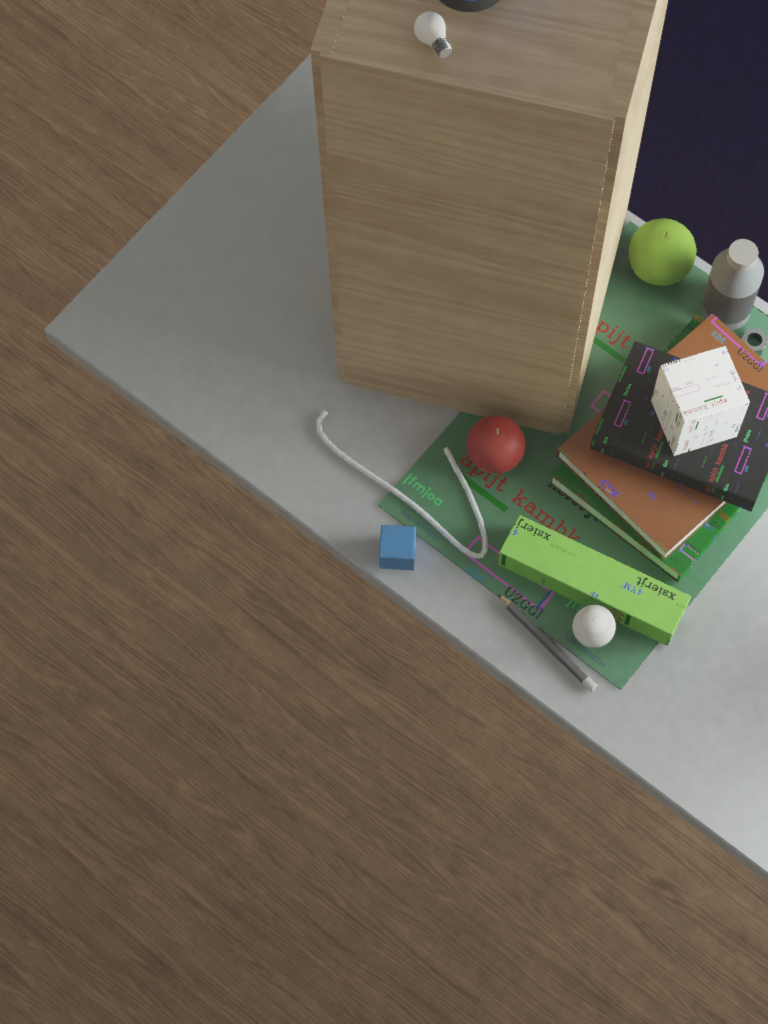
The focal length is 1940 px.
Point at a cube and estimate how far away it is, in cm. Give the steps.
Location: (397, 547)
Endpoints: (396, 569), (398, 526)
Span in the image = √((398 − 396)² + (569 − 526)²) = 43 px
True span ≈ 4.4 cm
Depth = focal length × true span ÷ span in the image = 1940 × 4.4 ÷ 43 = 198.5 cm
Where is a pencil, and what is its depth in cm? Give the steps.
Location: (548, 644)
Endpoints: (498, 594), (594, 689)
Span in the image = √((594 − 498)² + (689 − 594)²) = 135 px
True span ≈ 13.7 cm
Depth = focal length × true span ÷ span in the image = 1940 × 13.7 ÷ 135 = 196.9 cm
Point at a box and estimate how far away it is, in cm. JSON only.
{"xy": [699, 400], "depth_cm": 188.6}
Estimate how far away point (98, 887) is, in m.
2.822
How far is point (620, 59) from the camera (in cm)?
151.2
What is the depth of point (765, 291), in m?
2.578
